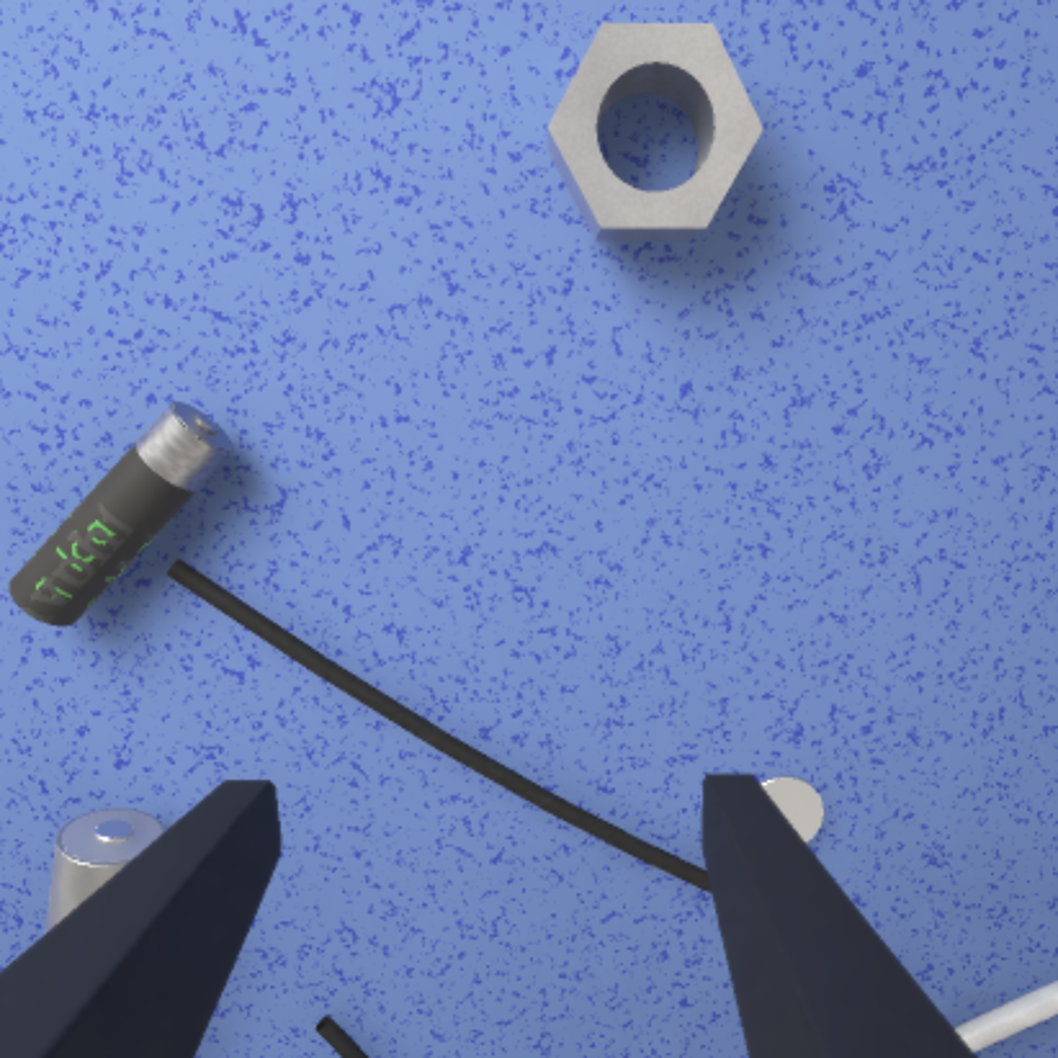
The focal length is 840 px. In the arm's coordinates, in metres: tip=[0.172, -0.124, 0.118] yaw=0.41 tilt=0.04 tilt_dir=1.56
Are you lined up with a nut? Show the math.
Nut: at (678, 78)
Where the gripper would land: (511, 639)
Offset right in the picture: about 0.032 m
Offset up in the picture: about 0.107 m
Picture right, in the arm's axes = (cos(yaw), sin(yaw)) = (cos(0.41), sin(0.41)) = (0.917, 0.399)
Picture up, in the arm's axes = (-sin(yaw), cos(yaw)) = (-0.399, 0.917)
Move = offset right * picture right + offset up * picture up = 0.032 * (0.917, 0.399) + 0.107 * (-0.399, 0.917) = (-0.013, 0.111) m
New position = tip + move = (0.172, -0.124) + (-0.013, 0.111) = (0.159, -0.013) m
Length of the move = sqrt((-0.013)^2 + 0.111^2) = 0.112 m
Lined up (within 0.02 m)? 0.112 >= 0.02, so no
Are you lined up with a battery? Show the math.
Battery: at (122, 516)
Where the gripper would land: (511, 639)
Offset right in the picture: about -0.073 m
Offset up in the picture: about 0.031 m
Picture right, in the arm's axes = (cos(yaw), sin(yaw)) = (cos(0.41), sin(0.41)) = (0.917, 0.399)
Picture up, in the arm's axes = (-sin(yaw), cos(yaw)) = (-0.399, 0.917)
Move = offset right * picture right + offset up * picture up = -0.073 * (0.917, 0.399) + 0.031 * (-0.399, 0.917) = (-0.079, -0.001) m
New position = tip + move = (0.172, -0.124) + (-0.079, -0.001) = (0.093, -0.125) m
Length of the move = sqrt((-0.079)^2 + (-0.001)^2) = 0.079 m
Lined up (within 0.02 m)? 0.079 >= 0.02, so no
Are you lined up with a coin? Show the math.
Coin: at (796, 801)
Where the gripper would land: (511, 639)
Offset right in the picture: about 0.064 m
Offset up in the picture: about -0.039 m
Picture right, in the arm's axes = (cos(yaw), sin(yaw)) = (cos(0.41), sin(0.41)) = (0.917, 0.399)
Picture up, in the arm's axes = (-sin(yaw), cos(yaw)) = (-0.399, 0.917)
Move = offset right * picture right + offset up * picture up = 0.064 * (0.917, 0.399) + (-0.039) * (-0.399, 0.917) = (0.074, -0.010) m
New position = tip + move = (0.172, -0.124) + (0.074, -0.010) = (0.246, -0.134) m
Length of the move = sqrt(0.074^2 + (-0.010)^2) = 0.075 m
Lined up (within 0.02 m)? 0.075 >= 0.02, so no
